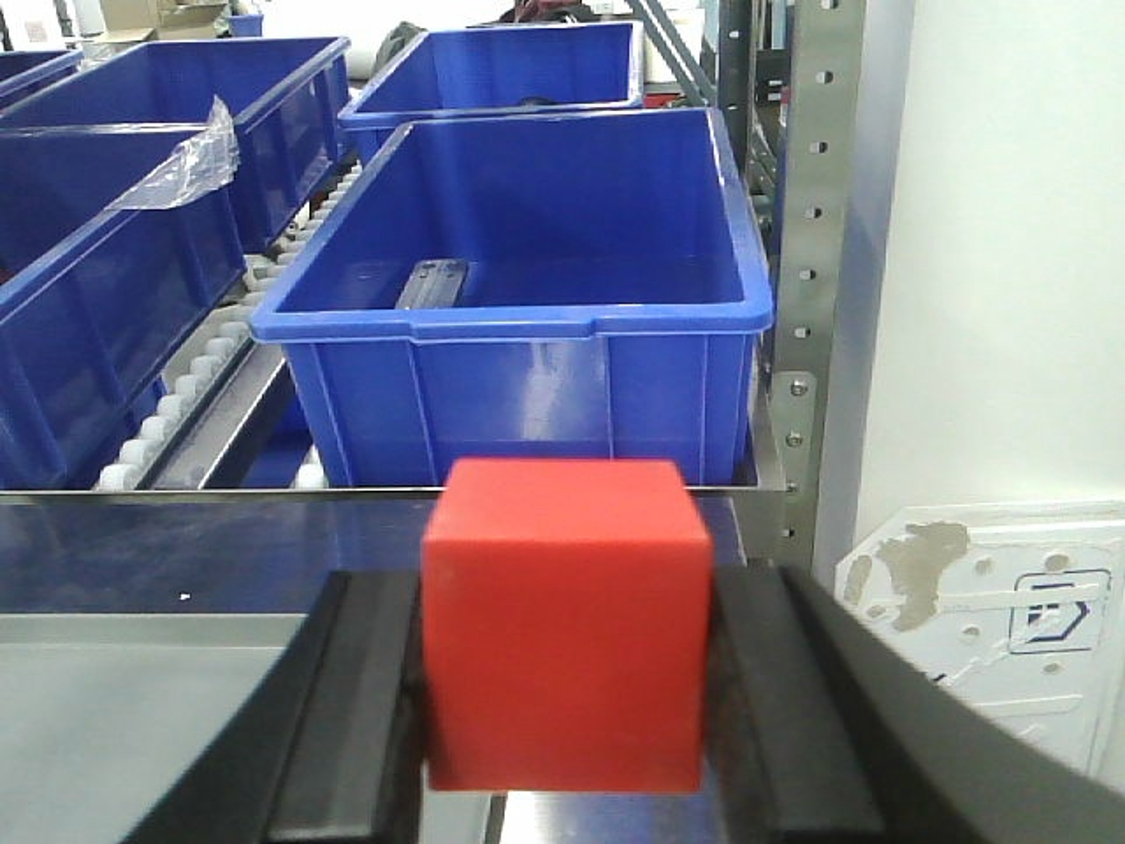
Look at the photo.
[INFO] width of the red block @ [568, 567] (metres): 0.032
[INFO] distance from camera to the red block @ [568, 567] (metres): 0.095
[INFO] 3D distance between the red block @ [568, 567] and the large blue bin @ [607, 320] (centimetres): 46.8
